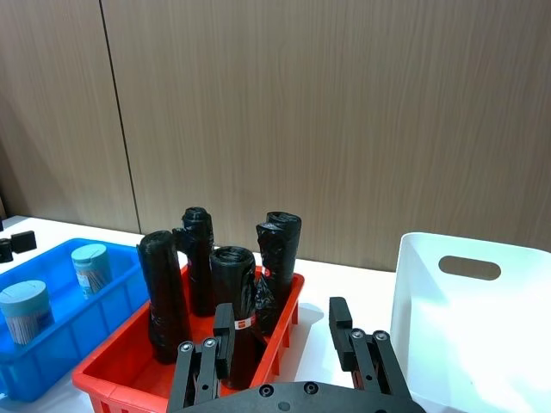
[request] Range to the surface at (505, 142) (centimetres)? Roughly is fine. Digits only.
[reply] 48
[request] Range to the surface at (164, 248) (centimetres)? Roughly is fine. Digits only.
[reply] 36
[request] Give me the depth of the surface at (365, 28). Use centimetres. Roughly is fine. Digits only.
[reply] 49
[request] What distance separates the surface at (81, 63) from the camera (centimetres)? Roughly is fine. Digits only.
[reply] 65
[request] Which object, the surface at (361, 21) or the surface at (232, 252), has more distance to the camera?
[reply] surface at (361, 21)
